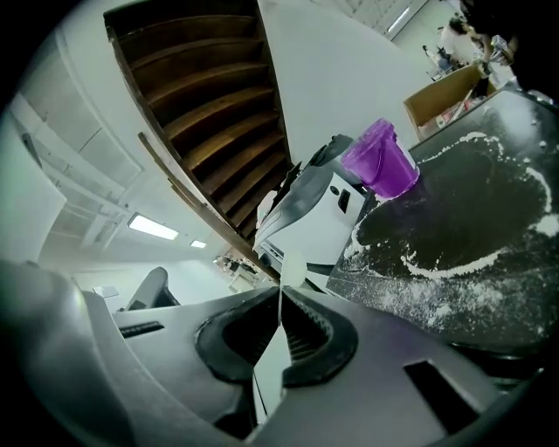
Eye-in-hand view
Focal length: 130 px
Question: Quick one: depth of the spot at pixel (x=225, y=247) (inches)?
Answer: Looks like 189.1 in.

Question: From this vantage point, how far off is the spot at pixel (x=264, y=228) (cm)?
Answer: Close to 66.3 cm.

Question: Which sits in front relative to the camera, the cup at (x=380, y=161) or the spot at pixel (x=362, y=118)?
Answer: The cup at (x=380, y=161) sits closer.

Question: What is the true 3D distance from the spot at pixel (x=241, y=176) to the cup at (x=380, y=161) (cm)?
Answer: It's about 140.1 cm.

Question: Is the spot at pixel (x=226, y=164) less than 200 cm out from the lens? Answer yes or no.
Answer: Yes

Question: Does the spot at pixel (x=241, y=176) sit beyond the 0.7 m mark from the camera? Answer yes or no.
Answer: Yes

